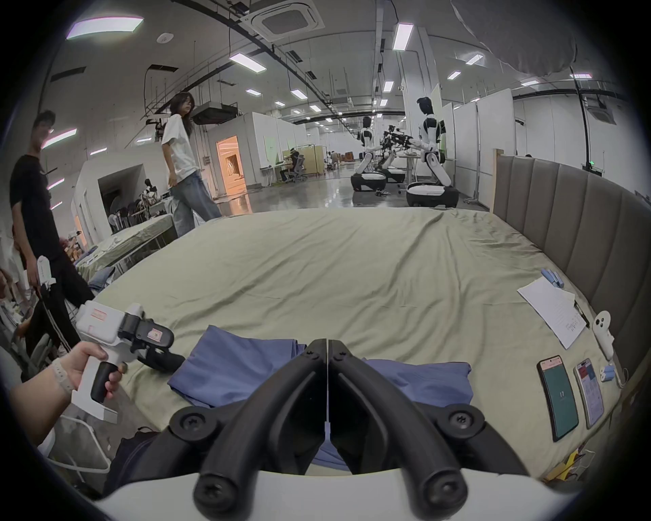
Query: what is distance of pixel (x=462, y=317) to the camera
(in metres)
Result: Maybe 0.306 metres.
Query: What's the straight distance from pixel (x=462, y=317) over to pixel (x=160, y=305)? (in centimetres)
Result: The distance is about 78.0 centimetres.
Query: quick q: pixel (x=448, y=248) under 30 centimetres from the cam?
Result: no
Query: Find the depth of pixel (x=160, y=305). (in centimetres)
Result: I'd estimate 43.3 centimetres.
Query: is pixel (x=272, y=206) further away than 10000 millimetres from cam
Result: no
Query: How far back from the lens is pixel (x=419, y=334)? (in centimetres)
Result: I'd say 29.8 centimetres.
